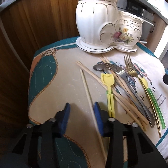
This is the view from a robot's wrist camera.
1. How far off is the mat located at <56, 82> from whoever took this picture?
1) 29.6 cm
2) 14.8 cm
2)
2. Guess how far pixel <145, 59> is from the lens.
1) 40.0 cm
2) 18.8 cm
2)
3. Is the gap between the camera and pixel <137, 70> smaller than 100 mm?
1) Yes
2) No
2)
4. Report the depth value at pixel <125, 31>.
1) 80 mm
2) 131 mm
2)
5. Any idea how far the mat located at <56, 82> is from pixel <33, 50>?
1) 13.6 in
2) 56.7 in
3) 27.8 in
1)
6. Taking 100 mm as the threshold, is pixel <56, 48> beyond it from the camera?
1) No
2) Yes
2)
